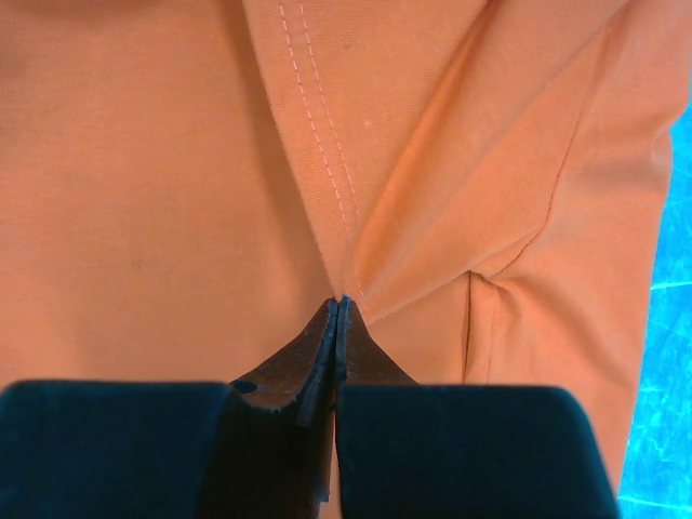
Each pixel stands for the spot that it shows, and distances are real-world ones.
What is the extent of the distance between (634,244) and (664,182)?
1.26 inches

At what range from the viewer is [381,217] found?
0.171 m

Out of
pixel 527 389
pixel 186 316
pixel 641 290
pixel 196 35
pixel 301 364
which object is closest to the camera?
pixel 527 389

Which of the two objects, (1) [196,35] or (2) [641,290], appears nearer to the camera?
(1) [196,35]

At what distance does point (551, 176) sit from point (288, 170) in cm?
11.2

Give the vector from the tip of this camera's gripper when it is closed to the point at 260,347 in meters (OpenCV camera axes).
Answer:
(-0.035, 0.020, 0.034)

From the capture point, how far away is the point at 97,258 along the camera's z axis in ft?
0.524

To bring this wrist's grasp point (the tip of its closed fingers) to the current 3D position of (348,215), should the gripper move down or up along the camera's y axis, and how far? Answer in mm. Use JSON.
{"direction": "up", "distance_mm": 35}

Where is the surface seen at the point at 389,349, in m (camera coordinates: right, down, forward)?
(0.016, 0.042, 0.193)

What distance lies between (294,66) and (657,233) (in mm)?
190

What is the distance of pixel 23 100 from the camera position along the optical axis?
0.142 meters

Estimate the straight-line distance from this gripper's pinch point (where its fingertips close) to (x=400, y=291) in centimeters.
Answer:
3.8

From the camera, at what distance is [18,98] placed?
14.2 centimetres

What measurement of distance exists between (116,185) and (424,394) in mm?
158

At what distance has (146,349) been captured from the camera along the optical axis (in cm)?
17.2

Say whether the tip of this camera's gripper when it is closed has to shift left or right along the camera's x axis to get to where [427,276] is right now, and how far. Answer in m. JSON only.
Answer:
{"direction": "right", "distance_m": 0.036}

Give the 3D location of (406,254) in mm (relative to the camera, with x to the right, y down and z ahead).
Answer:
(21, -1, 173)

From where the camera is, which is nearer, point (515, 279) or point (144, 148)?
point (144, 148)

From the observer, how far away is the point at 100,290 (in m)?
0.162

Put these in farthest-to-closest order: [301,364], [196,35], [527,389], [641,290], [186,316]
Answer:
[641,290]
[186,316]
[196,35]
[301,364]
[527,389]

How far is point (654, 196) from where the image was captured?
20.1 cm

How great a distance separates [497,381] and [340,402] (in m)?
0.190

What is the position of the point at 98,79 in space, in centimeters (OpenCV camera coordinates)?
(-8.9, -6.2, 14.6)

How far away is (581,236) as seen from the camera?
197 millimetres

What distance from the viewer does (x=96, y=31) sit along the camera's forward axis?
142 mm

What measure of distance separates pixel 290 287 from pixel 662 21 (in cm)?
19.1

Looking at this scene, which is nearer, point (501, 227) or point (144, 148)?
point (144, 148)
